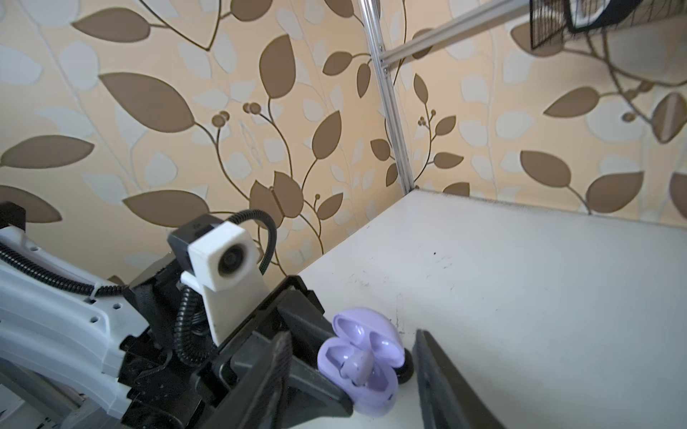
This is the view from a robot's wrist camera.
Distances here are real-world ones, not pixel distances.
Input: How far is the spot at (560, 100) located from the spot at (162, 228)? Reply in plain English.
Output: The distance of the spot at (560, 100) from the spot at (162, 228) is about 0.882 m.
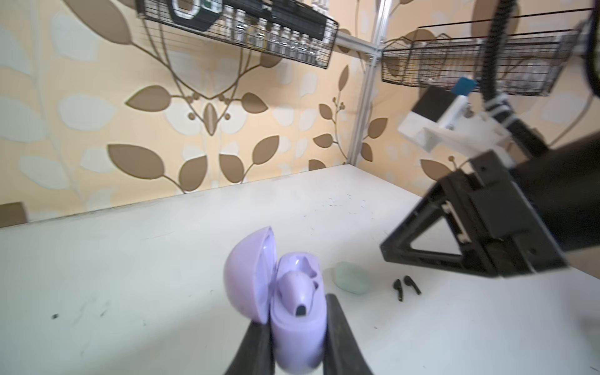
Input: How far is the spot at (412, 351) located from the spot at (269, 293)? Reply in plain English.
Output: The distance of the spot at (412, 351) from the spot at (269, 293) is about 0.288 m.
